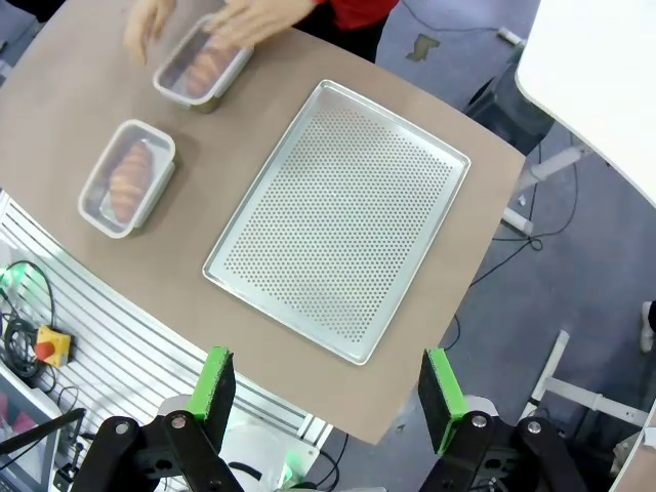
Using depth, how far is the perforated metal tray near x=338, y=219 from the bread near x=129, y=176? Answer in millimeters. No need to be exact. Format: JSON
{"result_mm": 372}
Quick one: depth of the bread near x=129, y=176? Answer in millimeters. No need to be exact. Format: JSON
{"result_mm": 574}
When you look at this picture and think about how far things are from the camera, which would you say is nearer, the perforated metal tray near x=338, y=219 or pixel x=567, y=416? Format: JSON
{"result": "perforated metal tray near x=338, y=219"}
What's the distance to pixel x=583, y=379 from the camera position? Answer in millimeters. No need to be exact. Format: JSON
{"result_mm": 1490}
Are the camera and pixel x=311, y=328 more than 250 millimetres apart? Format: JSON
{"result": true}
